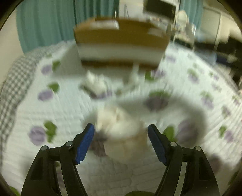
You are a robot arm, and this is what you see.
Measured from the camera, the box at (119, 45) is 0.172 meters away.
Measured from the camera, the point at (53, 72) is 0.206 meters away.
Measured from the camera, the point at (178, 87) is 0.188 meters away.
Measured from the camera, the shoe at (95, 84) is 0.177 meters away.
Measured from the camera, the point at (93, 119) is 0.155 meters away.
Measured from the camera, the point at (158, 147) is 0.080 meters away.
